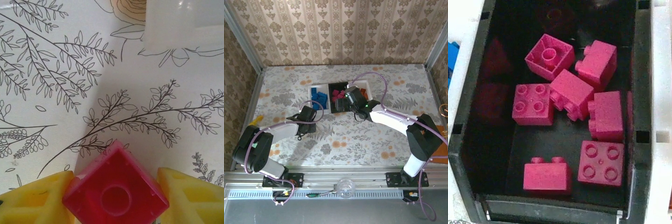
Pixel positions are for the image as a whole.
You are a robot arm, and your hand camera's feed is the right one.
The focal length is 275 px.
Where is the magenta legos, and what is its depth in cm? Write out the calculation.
Location: (567, 95)
Endpoints: (551, 82), (587, 107)
Size in pixels = √((587 - 551)² + (107 - 82)²) = 44 px
Actual size ≈ 3.5 cm
Distance = focal length × actual size / size in pixels = 275 × 3.5 / 44 = 21.9 cm
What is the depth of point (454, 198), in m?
0.191
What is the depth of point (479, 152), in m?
0.191
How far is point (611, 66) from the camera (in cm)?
22.6
